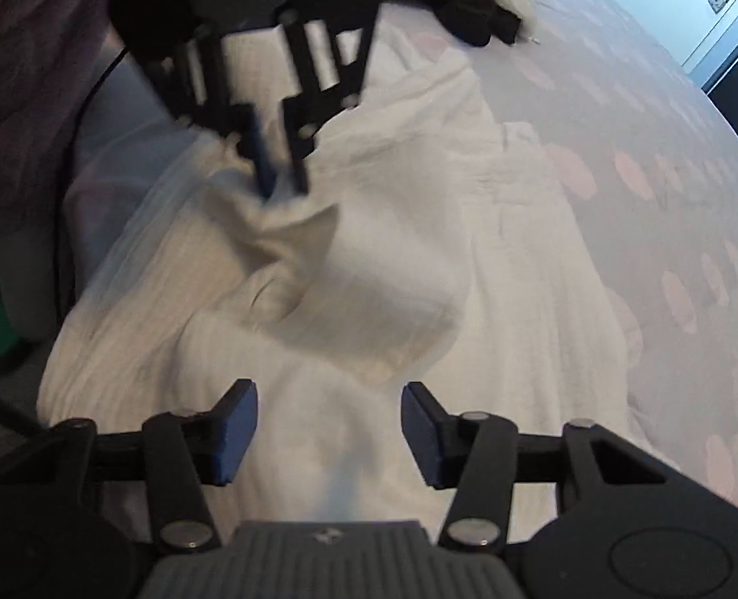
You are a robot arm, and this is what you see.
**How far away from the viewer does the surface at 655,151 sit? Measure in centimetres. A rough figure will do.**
Roughly 65 centimetres.

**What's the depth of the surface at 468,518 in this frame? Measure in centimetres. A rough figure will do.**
Roughly 6 centimetres.

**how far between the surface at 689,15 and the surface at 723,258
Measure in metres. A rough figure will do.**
Roughly 2.25 metres.

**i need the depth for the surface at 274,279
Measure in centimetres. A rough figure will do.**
Roughly 24 centimetres.

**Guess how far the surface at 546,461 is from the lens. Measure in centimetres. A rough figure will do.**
Roughly 9 centimetres.

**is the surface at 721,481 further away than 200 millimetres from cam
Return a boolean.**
True

